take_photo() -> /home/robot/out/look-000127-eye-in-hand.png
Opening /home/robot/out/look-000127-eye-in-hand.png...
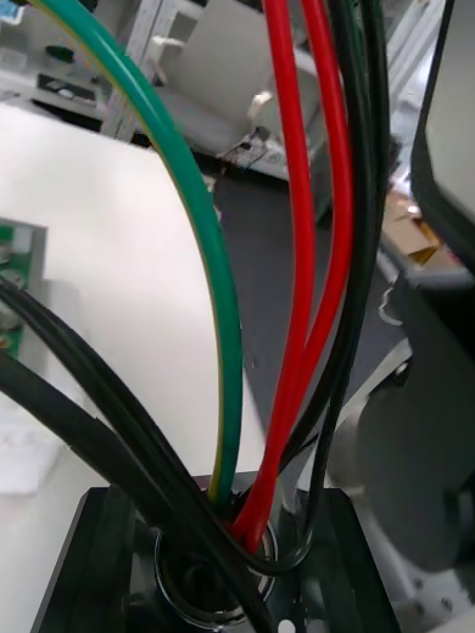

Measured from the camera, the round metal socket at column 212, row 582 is 91 mm away.
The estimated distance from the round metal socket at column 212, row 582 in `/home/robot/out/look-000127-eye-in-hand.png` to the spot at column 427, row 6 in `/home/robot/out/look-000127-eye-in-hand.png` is 3273 mm.
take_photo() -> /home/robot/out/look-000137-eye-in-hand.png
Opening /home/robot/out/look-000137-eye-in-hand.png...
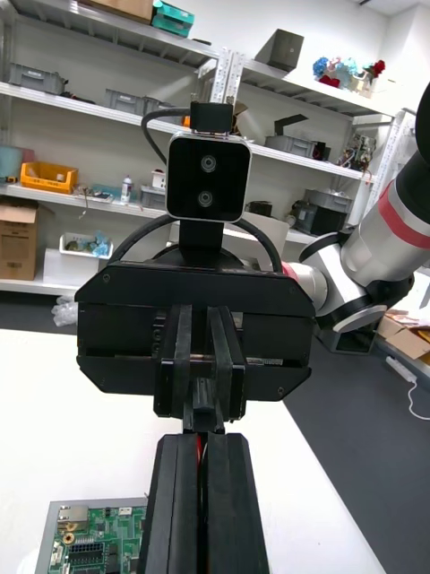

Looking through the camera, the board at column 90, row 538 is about 316 mm away.
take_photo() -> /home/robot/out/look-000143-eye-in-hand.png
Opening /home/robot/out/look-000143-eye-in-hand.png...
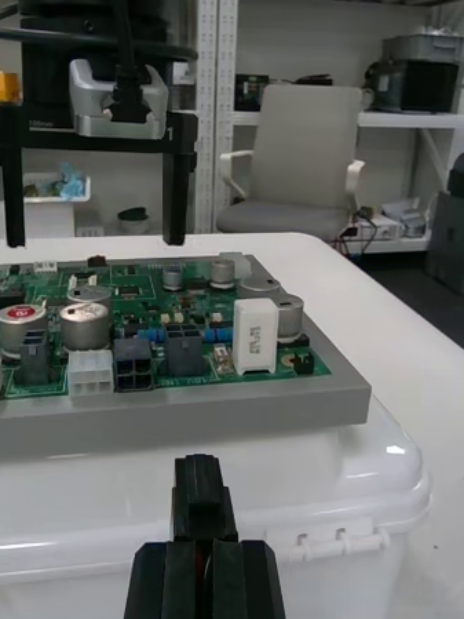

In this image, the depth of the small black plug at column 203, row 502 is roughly 112 mm.
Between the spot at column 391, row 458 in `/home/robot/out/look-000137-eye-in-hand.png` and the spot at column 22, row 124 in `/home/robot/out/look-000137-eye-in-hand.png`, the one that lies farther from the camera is the spot at column 22, row 124 in `/home/robot/out/look-000137-eye-in-hand.png`.
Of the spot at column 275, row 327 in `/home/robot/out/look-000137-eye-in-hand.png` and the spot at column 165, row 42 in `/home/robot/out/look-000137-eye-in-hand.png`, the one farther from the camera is the spot at column 165, row 42 in `/home/robot/out/look-000137-eye-in-hand.png`.
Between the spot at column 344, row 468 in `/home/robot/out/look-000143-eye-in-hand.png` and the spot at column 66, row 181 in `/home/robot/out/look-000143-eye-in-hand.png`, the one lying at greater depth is the spot at column 66, row 181 in `/home/robot/out/look-000143-eye-in-hand.png`.
